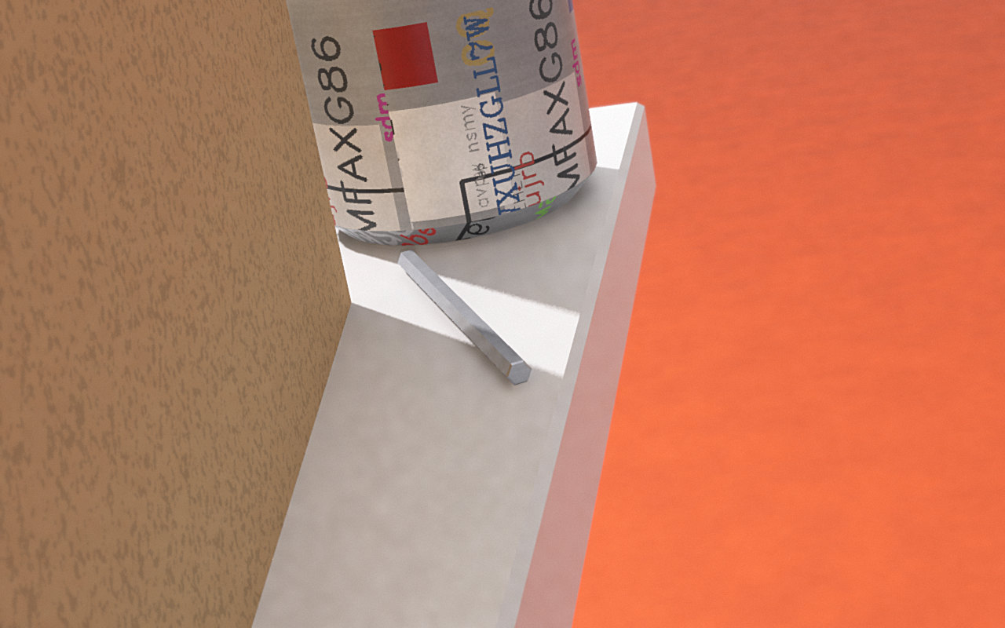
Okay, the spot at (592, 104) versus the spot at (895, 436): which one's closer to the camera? spot at (895, 436)
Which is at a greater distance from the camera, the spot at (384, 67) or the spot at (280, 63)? spot at (384, 67)
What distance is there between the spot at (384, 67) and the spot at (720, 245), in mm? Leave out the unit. 1902
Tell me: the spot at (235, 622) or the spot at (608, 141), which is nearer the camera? spot at (235, 622)
